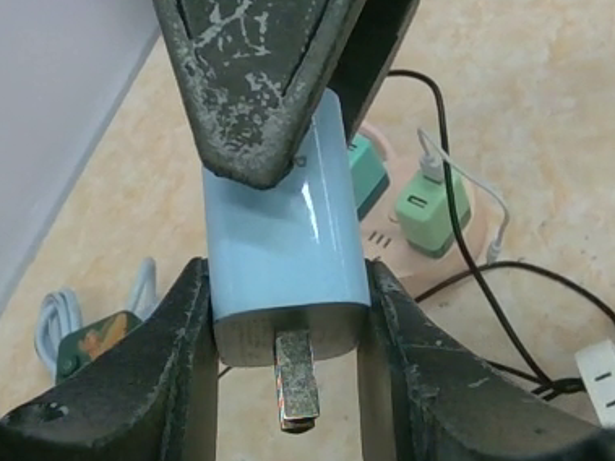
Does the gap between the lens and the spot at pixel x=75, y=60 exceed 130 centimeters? no
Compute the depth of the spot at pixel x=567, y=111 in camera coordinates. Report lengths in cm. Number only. 49.8
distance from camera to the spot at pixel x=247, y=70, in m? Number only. 0.108
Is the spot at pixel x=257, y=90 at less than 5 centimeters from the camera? no
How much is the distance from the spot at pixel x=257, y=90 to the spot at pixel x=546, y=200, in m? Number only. 0.391
